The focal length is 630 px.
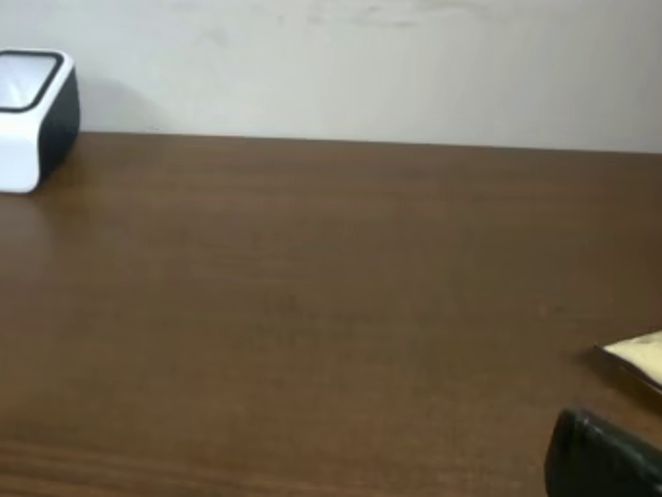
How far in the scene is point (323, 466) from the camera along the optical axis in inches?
11.95

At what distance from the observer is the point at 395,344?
1.248 feet

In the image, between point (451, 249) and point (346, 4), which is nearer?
point (451, 249)

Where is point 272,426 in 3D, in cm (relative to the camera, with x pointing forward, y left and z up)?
(32.0, 3.0, -8.8)

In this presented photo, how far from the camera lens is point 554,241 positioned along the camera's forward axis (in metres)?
0.495

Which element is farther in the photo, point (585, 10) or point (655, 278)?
point (585, 10)

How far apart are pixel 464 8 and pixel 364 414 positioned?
40.0 centimetres

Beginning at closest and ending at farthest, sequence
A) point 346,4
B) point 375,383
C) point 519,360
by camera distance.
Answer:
point 375,383
point 519,360
point 346,4

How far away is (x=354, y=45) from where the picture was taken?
58.9 cm

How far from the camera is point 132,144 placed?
59.1 centimetres

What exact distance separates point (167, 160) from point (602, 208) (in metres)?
0.373

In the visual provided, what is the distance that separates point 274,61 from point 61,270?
29.7 centimetres

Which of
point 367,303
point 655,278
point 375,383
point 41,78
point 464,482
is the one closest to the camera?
point 464,482

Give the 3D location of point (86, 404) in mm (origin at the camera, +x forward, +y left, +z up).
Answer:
(318, 127, -82)

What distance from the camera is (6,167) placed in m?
0.481

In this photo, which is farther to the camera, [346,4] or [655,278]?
[346,4]

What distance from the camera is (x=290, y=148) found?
60.6cm

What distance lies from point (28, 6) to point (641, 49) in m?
0.571

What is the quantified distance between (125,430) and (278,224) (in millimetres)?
219

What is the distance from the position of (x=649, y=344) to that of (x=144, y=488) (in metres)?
0.271

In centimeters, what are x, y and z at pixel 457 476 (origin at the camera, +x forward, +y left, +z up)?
(30.8, -5.6, -10.4)

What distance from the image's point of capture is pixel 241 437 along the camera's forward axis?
0.312 m

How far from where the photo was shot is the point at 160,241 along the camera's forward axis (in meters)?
0.451
